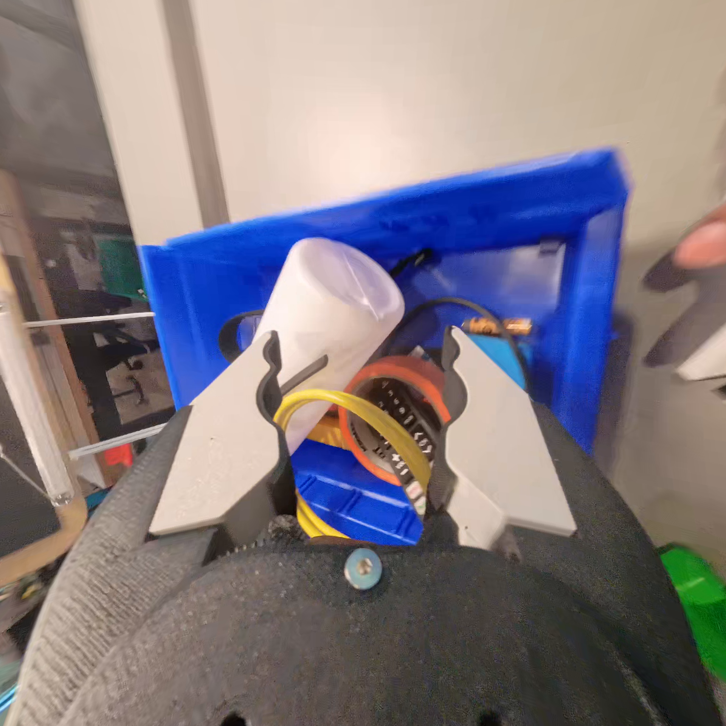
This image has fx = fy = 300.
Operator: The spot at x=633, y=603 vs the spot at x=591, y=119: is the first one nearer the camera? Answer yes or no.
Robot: Yes
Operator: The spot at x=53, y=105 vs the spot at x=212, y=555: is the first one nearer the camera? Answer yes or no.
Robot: No
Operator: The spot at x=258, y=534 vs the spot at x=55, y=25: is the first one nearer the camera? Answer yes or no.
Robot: Yes
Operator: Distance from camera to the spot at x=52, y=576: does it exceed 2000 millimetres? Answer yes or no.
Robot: Yes
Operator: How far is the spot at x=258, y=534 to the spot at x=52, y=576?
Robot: 4139 millimetres
